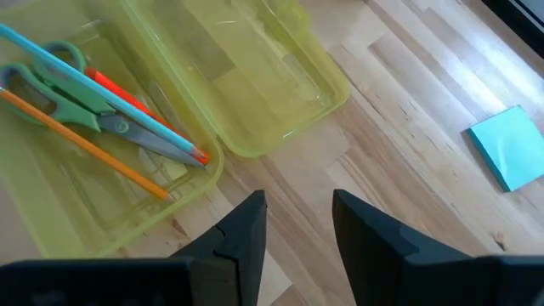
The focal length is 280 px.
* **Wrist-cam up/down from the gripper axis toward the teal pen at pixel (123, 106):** Up
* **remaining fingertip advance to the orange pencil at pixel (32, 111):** 13.1 centimetres
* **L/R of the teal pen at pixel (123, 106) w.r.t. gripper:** Left
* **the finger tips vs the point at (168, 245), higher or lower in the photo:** Higher
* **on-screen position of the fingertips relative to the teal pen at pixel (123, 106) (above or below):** Below
